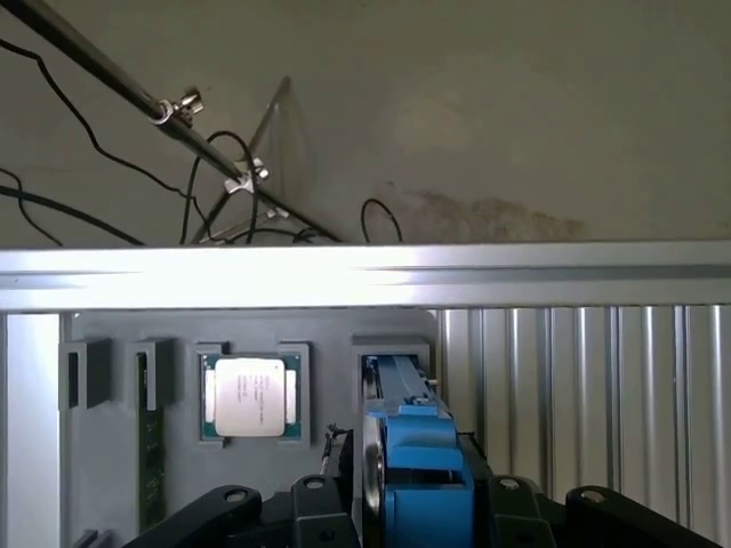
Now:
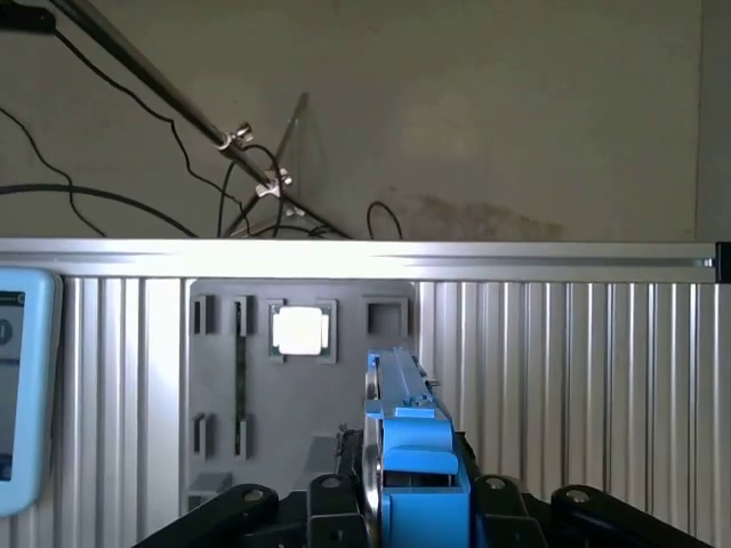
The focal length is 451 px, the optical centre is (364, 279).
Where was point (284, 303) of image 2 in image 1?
[225, 350]
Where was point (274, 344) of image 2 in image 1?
[208, 419]
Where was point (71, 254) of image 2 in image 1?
out of view
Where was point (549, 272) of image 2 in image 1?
[651, 289]
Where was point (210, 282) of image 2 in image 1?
[108, 317]
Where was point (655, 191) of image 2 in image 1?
[687, 180]
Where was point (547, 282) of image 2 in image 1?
[647, 305]
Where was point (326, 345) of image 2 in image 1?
[293, 419]
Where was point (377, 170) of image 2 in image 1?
[371, 163]
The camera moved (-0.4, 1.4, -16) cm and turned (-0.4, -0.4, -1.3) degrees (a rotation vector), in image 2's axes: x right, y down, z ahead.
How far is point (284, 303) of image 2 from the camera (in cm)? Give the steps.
Same point in image 1: (225, 350)
Lens distortion: small
With the camera's turn undone = (225, 350) rotated by (0.4, 0.4, 1.3) degrees = (227, 344)
Parallax in x = 227 - 284 = -57 px
Pixels from centre = 227 - 364 = -137 px
Depth = (focal length * move right - pixels from centre * move ahead) / parallax = (451 * (-0.4) - (-137) * (-16)) / (-57) = (-180.4 - 2192) / (-57) = -2372.4 / (-57) = 41.6 cm
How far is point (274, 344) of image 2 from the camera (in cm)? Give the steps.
Same point in image 1: (208, 419)
Lens distortion: small
With the camera's turn undone = (208, 419) rotated by (0.4, 0.4, 1.3) degrees = (209, 412)
Parallax in y = 412 - 344 = 68 px
Pixels from centre = 412 - 279 = 133 px
Depth = (focal length * move down - pixels from centre * move ahead) / parallax = (451 * 1.4 - 133 * (-16)) / 68 = (631.4 - (-2128)) / 68 = 2759.4 / 68 = 40.6 cm
